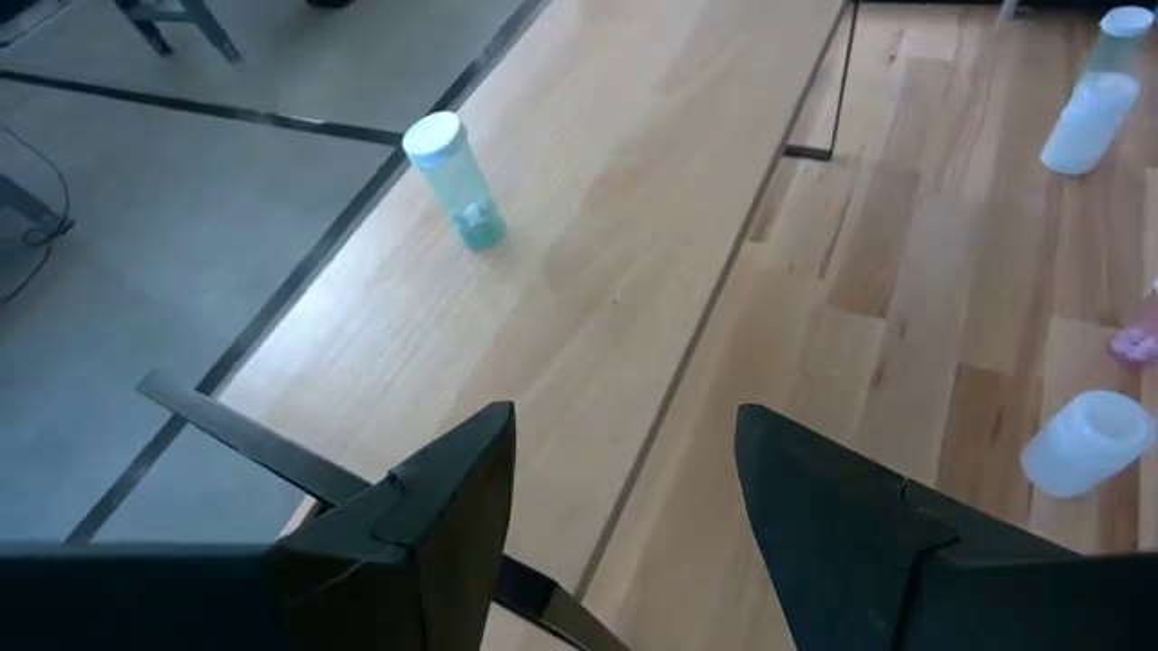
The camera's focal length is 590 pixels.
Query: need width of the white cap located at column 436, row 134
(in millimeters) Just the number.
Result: 26
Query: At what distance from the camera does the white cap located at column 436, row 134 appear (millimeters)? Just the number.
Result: 243
